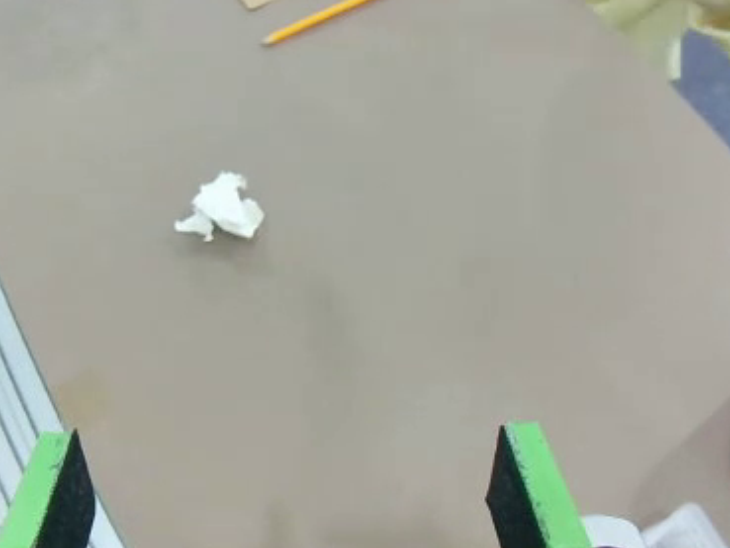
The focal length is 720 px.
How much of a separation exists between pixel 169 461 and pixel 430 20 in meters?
0.45

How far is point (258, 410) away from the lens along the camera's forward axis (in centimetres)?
51.4

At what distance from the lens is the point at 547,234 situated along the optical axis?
56.2cm

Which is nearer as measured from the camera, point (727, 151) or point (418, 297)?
point (418, 297)

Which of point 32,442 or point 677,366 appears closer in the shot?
point 677,366

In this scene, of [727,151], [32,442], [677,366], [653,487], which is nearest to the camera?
[653,487]

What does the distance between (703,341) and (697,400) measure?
48 mm

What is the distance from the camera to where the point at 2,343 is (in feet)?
2.23

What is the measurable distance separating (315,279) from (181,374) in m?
0.12

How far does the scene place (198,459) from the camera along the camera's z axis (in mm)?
501

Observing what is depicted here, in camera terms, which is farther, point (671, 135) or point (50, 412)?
point (50, 412)

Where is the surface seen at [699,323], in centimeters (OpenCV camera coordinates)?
(26.7, 4.1, 53.2)

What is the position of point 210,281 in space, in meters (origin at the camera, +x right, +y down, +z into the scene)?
(-0.120, 0.007, 0.551)

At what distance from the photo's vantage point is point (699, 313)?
0.54 meters

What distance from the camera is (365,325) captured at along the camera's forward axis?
53.7 centimetres

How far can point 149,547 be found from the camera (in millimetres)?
476

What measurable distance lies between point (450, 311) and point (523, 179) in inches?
5.17

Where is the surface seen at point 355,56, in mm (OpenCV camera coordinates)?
(-7, -196, 629)

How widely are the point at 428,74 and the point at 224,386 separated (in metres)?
0.32

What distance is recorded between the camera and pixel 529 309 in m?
0.54

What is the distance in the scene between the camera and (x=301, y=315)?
540 mm

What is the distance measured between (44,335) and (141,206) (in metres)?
0.13

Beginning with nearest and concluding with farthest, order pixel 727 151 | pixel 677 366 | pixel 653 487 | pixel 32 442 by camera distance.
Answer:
pixel 653 487, pixel 677 366, pixel 727 151, pixel 32 442
